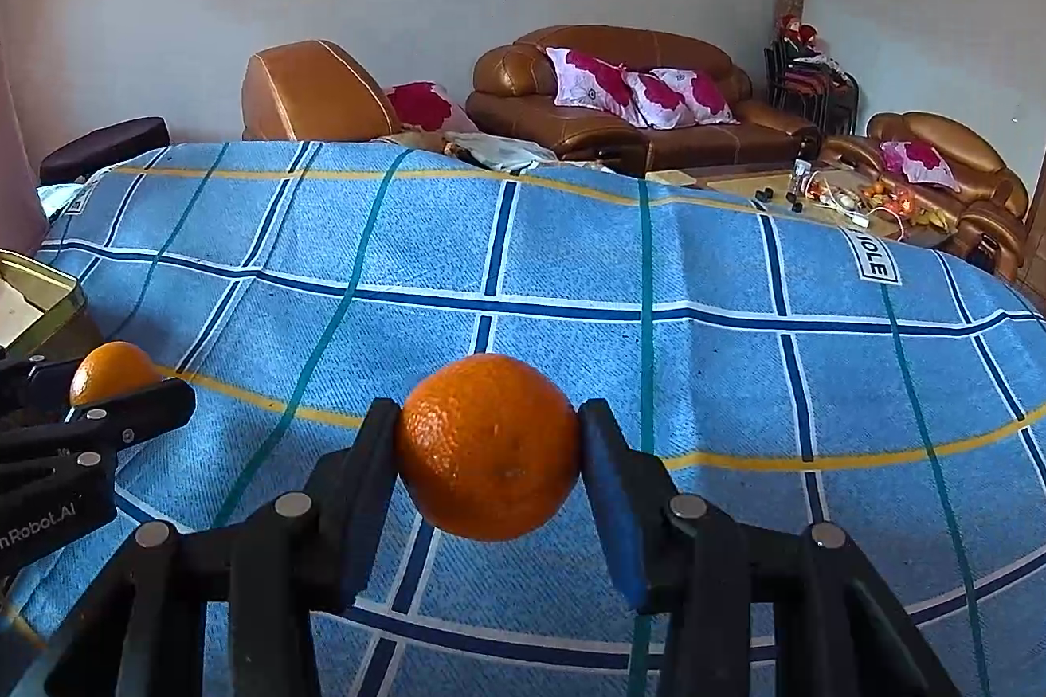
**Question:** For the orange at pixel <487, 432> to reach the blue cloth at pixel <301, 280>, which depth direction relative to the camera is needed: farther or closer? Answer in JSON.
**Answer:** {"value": "farther"}

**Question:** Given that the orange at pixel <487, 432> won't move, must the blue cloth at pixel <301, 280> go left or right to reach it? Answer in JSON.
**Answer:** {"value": "right"}

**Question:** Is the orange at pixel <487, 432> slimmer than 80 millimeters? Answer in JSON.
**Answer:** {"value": true}

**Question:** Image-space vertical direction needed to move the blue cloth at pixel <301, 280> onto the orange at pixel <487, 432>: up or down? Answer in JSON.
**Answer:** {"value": "down"}

